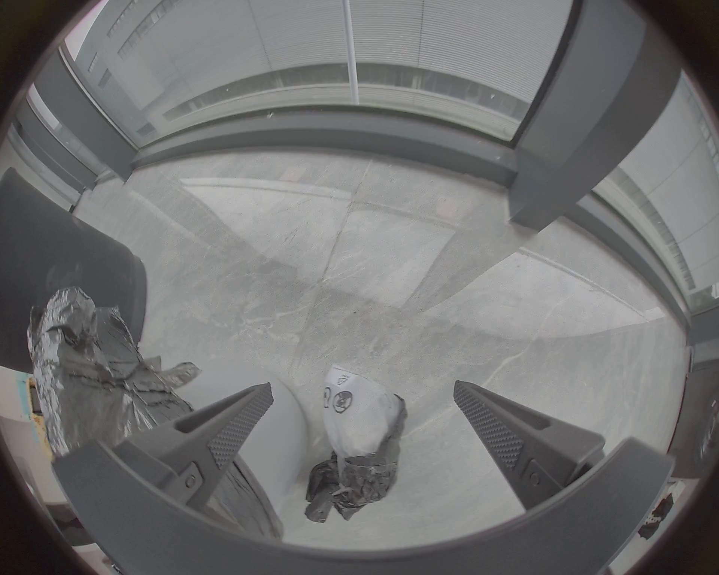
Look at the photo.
<question>Estimate the camera's range to the point at [409, 355]. I need it in inches. Digits only.</question>
<answer>9.3</answer>
<question>Estimate the camera's range to the point at [232, 357]. I need it in inches. Digits only.</question>
<answer>10.3</answer>
<question>Estimate the camera's range to the point at [506, 377]. I need it in inches. Digits only.</question>
<answer>8.5</answer>
<question>Estimate the camera's range to the point at [276, 189]. I need it in inches. Digits only.</question>
<answer>13.4</answer>
<question>Estimate the camera's range to the point at [428, 173]. I need it in inches. Digits only.</question>
<answer>12.4</answer>
<question>Estimate the camera's range to the point at [417, 462]. I need it in inches. Digits only.</question>
<answer>7.9</answer>
<question>the depth at the point at [464, 343]? I need it in inches. Digits only.</question>
<answer>9.2</answer>
